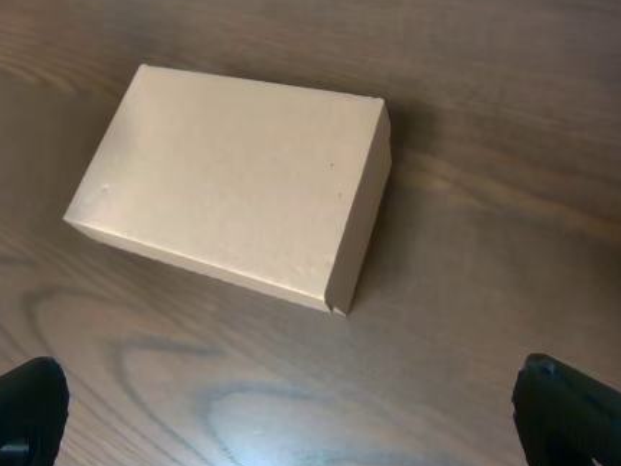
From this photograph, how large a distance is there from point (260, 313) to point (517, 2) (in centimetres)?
35.0

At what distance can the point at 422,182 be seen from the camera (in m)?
0.38

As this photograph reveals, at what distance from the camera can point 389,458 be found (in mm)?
332

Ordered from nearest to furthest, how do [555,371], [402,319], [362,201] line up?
[555,371], [362,201], [402,319]

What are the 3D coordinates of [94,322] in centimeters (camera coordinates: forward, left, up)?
(41.2, 19.5, -8.1)

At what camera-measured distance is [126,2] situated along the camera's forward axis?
521 millimetres

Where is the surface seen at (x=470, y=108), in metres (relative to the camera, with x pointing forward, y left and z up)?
(0.394, -0.132, 0.103)

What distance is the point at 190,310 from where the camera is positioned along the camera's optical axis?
395 mm

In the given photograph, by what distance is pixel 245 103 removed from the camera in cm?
32.0

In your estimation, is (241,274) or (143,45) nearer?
(241,274)

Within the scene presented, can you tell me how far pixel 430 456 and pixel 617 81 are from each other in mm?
317

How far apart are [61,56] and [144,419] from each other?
413mm

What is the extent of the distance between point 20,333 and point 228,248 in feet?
0.90

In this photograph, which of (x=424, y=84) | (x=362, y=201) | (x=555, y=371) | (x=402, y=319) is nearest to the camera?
(x=555, y=371)

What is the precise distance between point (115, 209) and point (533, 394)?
28.4 cm

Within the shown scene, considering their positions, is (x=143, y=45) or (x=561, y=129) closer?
(x=561, y=129)

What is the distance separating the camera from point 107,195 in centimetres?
31.7

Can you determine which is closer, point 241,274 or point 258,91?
point 241,274

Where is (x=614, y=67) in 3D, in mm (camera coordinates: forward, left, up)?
(378, -240, 131)

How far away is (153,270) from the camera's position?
0.41m

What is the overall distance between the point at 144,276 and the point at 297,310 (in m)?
0.15

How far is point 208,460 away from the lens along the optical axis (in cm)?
35.7

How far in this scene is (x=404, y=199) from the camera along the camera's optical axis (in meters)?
0.38
